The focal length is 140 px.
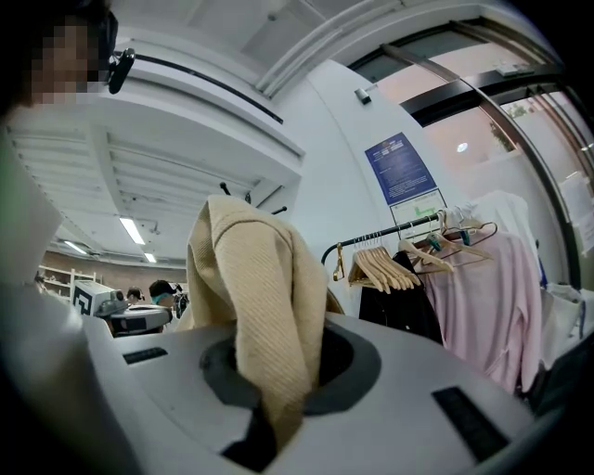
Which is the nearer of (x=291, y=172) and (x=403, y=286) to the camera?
(x=403, y=286)

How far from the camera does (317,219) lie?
1111mm

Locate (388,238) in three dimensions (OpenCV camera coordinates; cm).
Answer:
(50.8, -0.4, 70.1)

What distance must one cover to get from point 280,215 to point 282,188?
32.5 centimetres

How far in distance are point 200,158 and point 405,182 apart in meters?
1.754

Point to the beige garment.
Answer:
(260, 305)

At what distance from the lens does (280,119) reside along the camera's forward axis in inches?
70.56

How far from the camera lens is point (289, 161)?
1234 millimetres

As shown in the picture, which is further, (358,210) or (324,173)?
(324,173)

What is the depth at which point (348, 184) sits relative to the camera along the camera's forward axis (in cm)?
94.2

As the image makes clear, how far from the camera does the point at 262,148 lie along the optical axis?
3.316 ft

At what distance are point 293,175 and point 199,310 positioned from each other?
1.394 metres

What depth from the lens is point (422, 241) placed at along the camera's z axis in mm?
434

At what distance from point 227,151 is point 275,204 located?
76.3cm

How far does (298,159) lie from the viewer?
4.505 ft

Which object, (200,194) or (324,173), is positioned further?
(200,194)

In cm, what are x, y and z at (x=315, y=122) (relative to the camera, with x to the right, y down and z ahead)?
(20.0, -129.4, 128.4)

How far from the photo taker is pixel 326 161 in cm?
111.8
